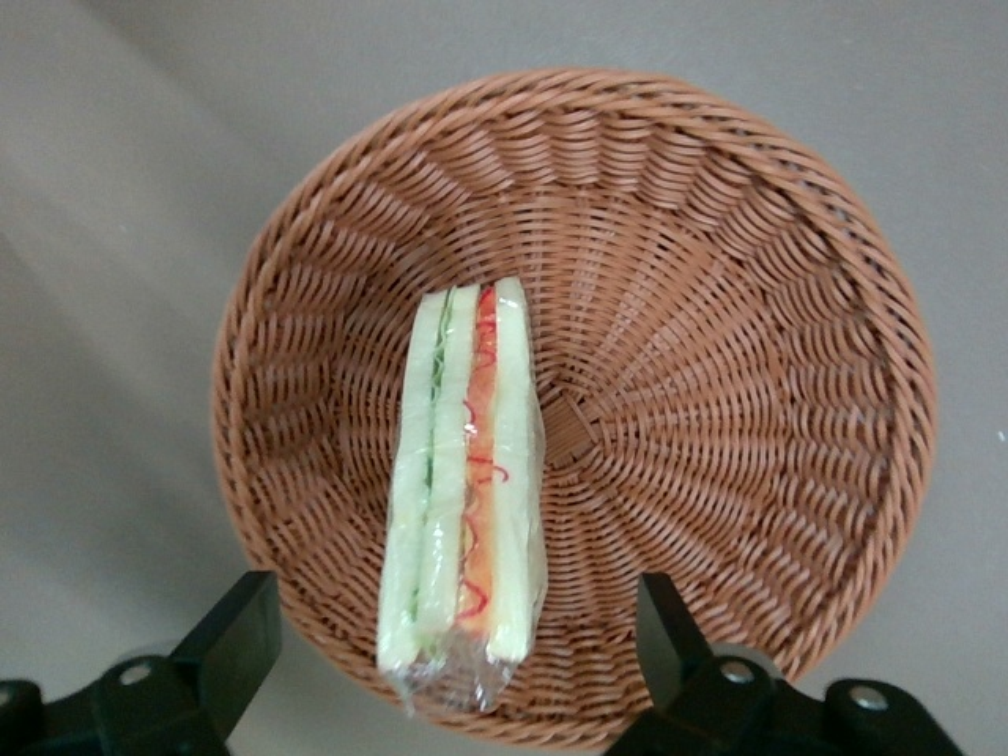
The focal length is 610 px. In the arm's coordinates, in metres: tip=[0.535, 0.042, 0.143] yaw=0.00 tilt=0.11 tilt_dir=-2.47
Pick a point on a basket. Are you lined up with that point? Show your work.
Basket: pixel (741, 361)
Going straight down, the gripper lands at: (483, 506)
Gap right in the image ≈ 0.106 m
Gap up in the image ≈ 0.036 m
Image right, in the arm's axes = (cos(yaw), sin(yaw)) = (cos(0.00), sin(0.00)) = (1.000, 0.000)
Image up, in the arm's axes = (-sin(yaw), cos(yaw)) = (0.000, 1.000)
Move = gap right × image right + gap up × image up = 0.106 × (1.000, 0.000) + 0.036 × (0.000, 1.000) = (0.106, 0.036) m
New position = tip + move = (0.535, 0.042) + (0.106, 0.036) = (0.641, 0.078) m
Length of the move = √(0.106² + 0.036²) = 0.112 m
Lined up (within 0.02 m)? 0.112 ≥ 0.02, so no
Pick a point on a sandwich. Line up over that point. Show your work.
Sandwich: pixel (465, 489)
Going straight down, the gripper lands at: (483, 506)
Gap right in the image ≈ -0.007 m
Gap up in the image ≈ 0.004 m
Image right, in the arm's axes = (cos(yaw), sin(yaw)) = (cos(0.00), sin(0.00)) = (1.000, 0.000)
Image up, in the arm's axes = (-sin(yaw), cos(yaw)) = (0.000, 1.000)
Move = gap right × image right + gap up × image up = -0.007 × (1.000, 0.000) + 0.004 × (0.000, 1.000) = (-0.007, 0.004) m
New position = tip + move = (0.535, 0.042) + (-0.007, 0.004) = (0.528, 0.046) m
Length of the move = √((-0.007)² + 0.004²) = 0.008 m
Lined up before moving (within 0.02 m)? 0.008 < 0.02, so yes
